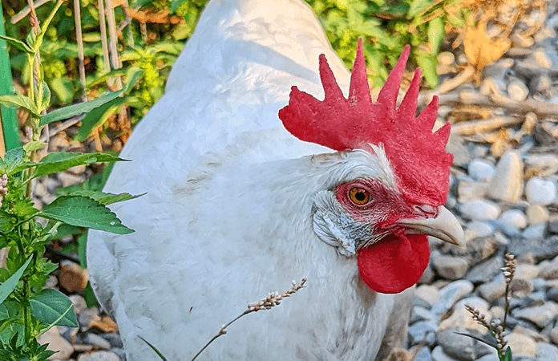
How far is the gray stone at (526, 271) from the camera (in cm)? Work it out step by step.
Edge pixels: (515, 271), (538, 271)
True size ≈ 10.2 cm
Size in pixels = 538 − 515 = 23 px
Focal length ≈ 700 px
Distance = focal length × true size ÷ size in pixels = 700 × 10.2 ÷ 23 = 310.4 cm
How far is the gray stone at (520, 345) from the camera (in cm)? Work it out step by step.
Edge pixels: (508, 344), (536, 344)
True size ≈ 10.6 cm
Size in pixels = 536 − 508 = 28 px
Distance = focal length × true size ÷ size in pixels = 700 × 10.6 ÷ 28 = 265.0 cm
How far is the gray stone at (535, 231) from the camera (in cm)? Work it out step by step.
Edge pixels: (522, 233), (546, 229)
True size ≈ 11.2 cm
Size in pixels = √((546 − 522)² + (233 − 229)²) = 24 px
Distance = focal length × true size ÷ size in pixels = 700 × 11.2 ÷ 24 = 326.7 cm
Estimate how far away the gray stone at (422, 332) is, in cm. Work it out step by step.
Edge pixels: (408, 330), (436, 330)
True size ≈ 11.4 cm
Size in pixels = 436 − 408 = 28 px
Distance = focal length × true size ÷ size in pixels = 700 × 11.4 ÷ 28 = 285.0 cm
